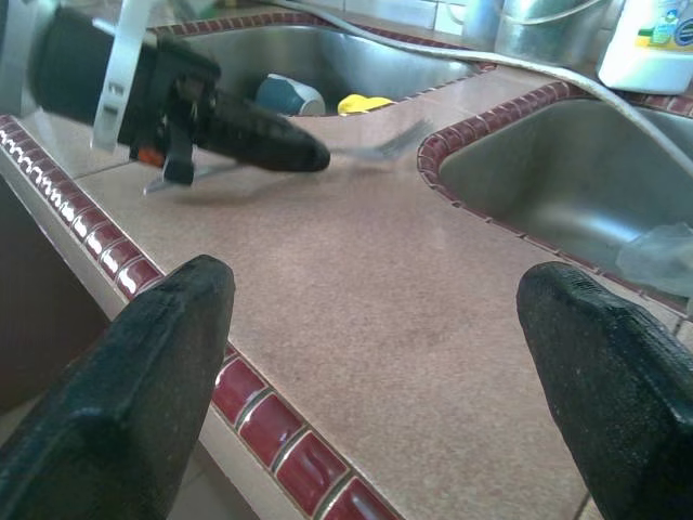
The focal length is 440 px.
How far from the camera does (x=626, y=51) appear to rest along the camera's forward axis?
1.361ft

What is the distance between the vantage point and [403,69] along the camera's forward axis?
61.0 centimetres

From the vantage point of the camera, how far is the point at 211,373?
8.5 cm

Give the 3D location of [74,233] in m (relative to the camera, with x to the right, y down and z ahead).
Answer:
(-0.144, -0.011, 0.230)

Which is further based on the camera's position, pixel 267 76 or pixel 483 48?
pixel 267 76

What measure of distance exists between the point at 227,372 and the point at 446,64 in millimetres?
519

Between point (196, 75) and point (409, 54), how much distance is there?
1.490 ft

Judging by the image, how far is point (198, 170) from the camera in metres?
0.274

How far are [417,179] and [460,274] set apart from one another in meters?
0.092

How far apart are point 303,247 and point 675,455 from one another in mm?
172

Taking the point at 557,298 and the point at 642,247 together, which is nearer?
the point at 557,298

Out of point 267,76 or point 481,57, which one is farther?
point 267,76

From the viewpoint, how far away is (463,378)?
154 mm

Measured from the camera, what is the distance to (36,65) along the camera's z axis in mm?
182

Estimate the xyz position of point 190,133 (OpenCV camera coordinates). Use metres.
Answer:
(-0.078, -0.061, 0.217)

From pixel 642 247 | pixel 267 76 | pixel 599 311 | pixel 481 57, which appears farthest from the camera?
pixel 267 76

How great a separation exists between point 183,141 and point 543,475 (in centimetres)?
20.5

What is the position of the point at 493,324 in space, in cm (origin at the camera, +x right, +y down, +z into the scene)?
(5.9, 2.8, 17.5)

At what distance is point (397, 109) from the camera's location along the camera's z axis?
0.372 m

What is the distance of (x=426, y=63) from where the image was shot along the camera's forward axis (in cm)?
57.8

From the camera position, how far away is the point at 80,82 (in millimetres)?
191

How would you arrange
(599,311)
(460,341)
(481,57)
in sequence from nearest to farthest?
(599,311) → (460,341) → (481,57)

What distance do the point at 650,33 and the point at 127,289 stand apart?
48.1cm
